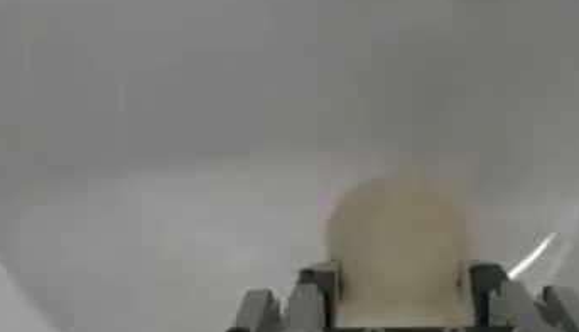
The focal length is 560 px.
If you measured straight from the plate at (171, 132) to pixel (32, 224) with a ruler, what would you get? Answer in inches.
Answer:
The estimated distance from pixel (32, 224) to the plate at (171, 132) is 3.1 in.
depth from camera for the plate at (171, 132)
Answer in inches.
Answer:
The scene depth at the plate at (171, 132) is 11.2 in.
Where along the depth axis is pixel (524, 123), counting from the camera? Answer in inches.
Answer:
Along the camera's viewing axis, pixel (524, 123) is 10.9 in out.
Say the depth of pixel (279, 100). Answer in inches.
Answer:
The camera is separated from pixel (279, 100) by 11.1 in.
Range to pixel (63, 317)? Answer in inches.
Answer:
The camera is separated from pixel (63, 317) by 11.6 in.
